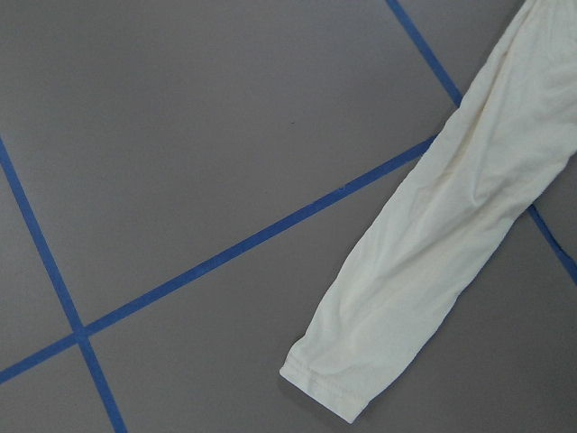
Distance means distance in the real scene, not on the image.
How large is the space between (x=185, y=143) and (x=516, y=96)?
30.6 centimetres

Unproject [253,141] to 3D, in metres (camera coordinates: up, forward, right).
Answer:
(0.072, 0.391, -0.033)

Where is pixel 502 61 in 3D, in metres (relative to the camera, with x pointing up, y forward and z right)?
(0.145, 0.386, 0.197)

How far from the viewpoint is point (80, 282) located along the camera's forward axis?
1.244ft

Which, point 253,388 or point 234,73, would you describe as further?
point 234,73

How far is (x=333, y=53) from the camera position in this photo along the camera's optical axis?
40.0 centimetres

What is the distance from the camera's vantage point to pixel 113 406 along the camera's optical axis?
0.36 meters

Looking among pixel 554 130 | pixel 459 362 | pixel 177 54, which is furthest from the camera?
pixel 177 54

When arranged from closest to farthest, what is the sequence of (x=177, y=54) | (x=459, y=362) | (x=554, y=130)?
(x=459, y=362) < (x=554, y=130) < (x=177, y=54)

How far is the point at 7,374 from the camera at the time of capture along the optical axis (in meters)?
0.37

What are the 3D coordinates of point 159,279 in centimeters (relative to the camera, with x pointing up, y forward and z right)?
(-5.4, 37.6, -11.6)

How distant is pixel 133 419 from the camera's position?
1.173ft

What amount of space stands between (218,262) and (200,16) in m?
0.24

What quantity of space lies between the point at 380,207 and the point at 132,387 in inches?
10.52

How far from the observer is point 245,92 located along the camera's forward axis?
39.9 cm

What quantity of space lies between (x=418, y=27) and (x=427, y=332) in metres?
0.28

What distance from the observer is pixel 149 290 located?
1.228ft

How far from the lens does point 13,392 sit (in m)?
0.37

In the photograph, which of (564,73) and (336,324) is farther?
(564,73)

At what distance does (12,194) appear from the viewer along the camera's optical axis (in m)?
0.40

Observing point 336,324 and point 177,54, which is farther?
point 177,54

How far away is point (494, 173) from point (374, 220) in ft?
0.36

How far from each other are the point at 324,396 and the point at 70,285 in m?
0.24
